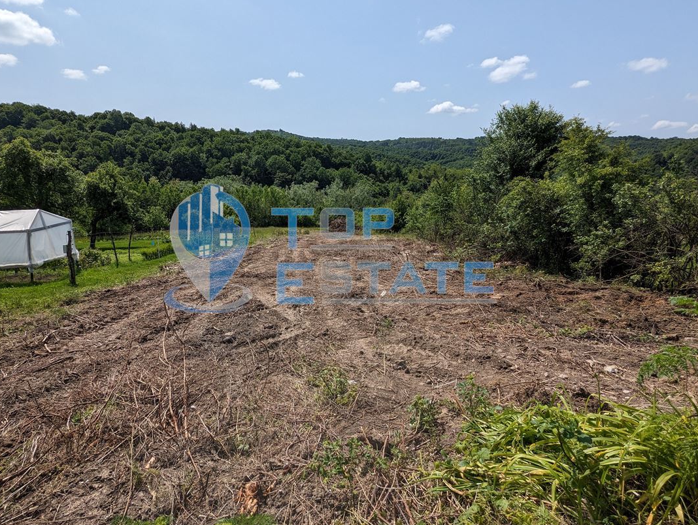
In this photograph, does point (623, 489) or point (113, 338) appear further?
point (113, 338)

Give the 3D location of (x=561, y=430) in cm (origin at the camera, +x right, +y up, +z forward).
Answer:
(121, -96, 211)

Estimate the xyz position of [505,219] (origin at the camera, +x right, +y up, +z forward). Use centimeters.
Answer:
(438, 124, 1002)

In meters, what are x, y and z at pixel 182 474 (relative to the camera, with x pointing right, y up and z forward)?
(-1.26, -1.59, 2.62)

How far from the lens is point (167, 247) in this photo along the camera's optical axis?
18.1 m

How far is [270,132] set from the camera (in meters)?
61.6

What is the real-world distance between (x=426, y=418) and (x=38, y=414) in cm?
362

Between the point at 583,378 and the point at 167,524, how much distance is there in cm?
391

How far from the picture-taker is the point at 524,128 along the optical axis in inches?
475

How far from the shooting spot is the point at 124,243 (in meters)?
22.2

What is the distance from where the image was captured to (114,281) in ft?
29.6

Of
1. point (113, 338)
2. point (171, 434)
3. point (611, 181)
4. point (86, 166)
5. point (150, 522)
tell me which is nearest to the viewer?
point (150, 522)

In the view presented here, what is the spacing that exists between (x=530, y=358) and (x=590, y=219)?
572cm

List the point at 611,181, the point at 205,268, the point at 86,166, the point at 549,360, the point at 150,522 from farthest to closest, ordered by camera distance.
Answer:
the point at 86,166 → the point at 205,268 → the point at 611,181 → the point at 549,360 → the point at 150,522

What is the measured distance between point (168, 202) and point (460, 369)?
28.1 meters

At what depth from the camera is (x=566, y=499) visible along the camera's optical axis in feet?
6.74

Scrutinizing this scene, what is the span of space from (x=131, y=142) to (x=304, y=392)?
5475 cm

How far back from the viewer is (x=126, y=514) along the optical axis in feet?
7.52

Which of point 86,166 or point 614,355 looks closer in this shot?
point 614,355

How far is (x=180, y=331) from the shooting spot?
5.28 m

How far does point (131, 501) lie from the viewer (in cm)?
239

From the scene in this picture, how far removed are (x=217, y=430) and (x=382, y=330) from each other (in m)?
2.91

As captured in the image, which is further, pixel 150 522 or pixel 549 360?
pixel 549 360
